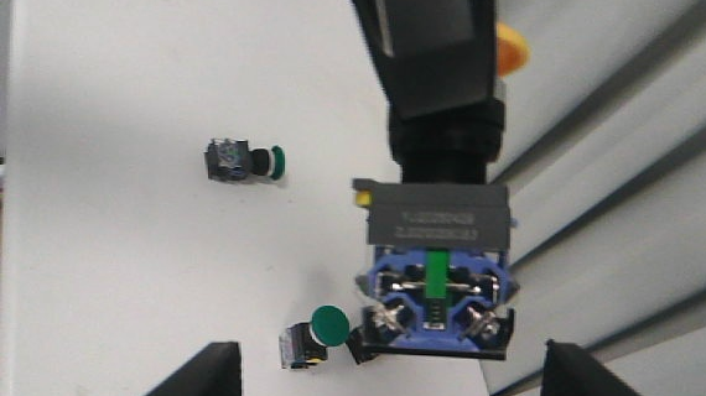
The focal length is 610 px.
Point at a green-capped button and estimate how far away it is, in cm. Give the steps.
Location: (328, 321)
Edge pixels: (320, 307), (339, 344)
Size in the image = sqrt((339 - 320)**2 + (344 - 307)**2) = 42 px
Physical size ~ 3.8 cm
Depth = focal length * physical size / size in the image = 610 * 3.8 / 42 = 55.2 cm
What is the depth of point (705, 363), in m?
0.493
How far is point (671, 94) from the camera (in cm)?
52.0
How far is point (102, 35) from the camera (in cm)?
64.2
